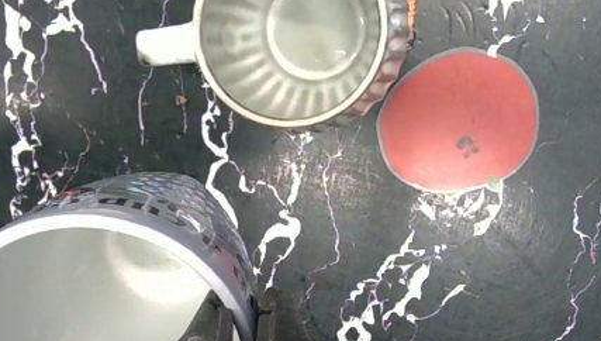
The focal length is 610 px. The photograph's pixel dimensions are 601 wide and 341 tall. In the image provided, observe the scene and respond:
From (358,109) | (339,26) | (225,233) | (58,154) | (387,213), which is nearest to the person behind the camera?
(225,233)

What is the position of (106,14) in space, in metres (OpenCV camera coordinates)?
(-0.116, -0.092, 0.370)

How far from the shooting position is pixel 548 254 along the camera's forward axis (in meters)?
0.361

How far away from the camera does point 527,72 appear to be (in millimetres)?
341

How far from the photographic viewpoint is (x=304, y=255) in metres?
0.385

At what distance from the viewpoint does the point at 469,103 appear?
1.143 feet

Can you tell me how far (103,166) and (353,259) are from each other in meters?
0.171

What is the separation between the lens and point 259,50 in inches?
13.55

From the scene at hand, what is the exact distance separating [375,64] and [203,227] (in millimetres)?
152

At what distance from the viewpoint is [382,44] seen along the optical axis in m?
0.265

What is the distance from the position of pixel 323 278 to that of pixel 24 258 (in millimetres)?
266

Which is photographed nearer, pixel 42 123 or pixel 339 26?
pixel 339 26

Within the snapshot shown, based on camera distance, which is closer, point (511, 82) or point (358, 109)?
point (358, 109)

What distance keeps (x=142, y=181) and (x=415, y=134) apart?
0.761 feet

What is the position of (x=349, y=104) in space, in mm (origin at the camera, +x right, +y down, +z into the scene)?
(21, -28, 274)

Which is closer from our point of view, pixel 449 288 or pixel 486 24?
pixel 486 24

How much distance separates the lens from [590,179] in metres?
0.348

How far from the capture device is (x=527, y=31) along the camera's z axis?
336 millimetres

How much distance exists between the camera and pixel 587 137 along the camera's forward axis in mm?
343

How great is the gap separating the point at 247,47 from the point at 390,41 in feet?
0.309

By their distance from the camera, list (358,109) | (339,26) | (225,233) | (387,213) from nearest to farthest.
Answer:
(225,233) < (358,109) < (339,26) < (387,213)

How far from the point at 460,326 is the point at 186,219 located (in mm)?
290

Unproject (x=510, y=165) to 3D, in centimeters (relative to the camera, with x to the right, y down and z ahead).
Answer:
(11.9, -0.2, 35.3)
